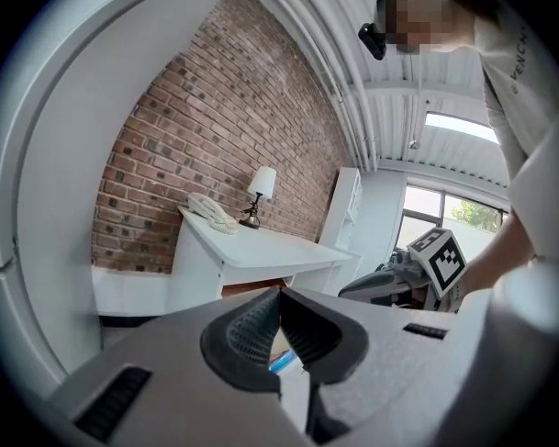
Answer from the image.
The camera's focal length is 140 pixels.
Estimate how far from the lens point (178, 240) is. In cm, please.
55.2 centimeters
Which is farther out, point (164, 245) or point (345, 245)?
point (345, 245)
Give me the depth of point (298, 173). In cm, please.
127.3 centimeters
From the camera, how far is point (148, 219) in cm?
50.5 centimeters
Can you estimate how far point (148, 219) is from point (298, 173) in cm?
120.1 centimeters
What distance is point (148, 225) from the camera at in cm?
50.9 centimeters
